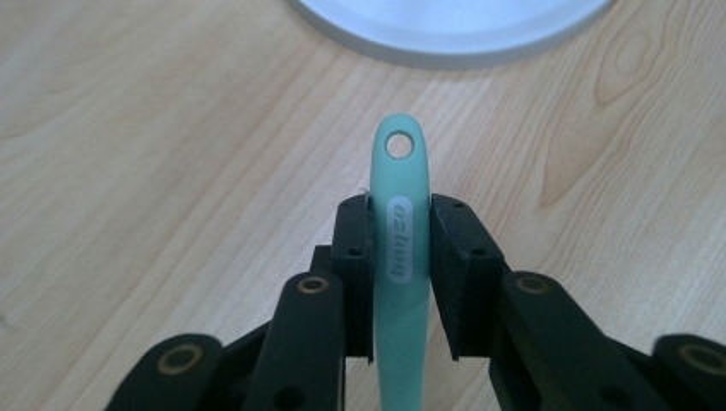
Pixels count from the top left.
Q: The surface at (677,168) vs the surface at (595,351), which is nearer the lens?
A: surface at (595,351)
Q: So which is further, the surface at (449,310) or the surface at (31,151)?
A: surface at (31,151)
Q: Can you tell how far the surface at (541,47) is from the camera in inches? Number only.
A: 6.8
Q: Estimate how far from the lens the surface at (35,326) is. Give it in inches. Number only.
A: 6.6
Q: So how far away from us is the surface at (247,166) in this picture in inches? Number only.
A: 6.9
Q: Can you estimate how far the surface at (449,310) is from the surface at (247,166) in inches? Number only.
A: 5.0
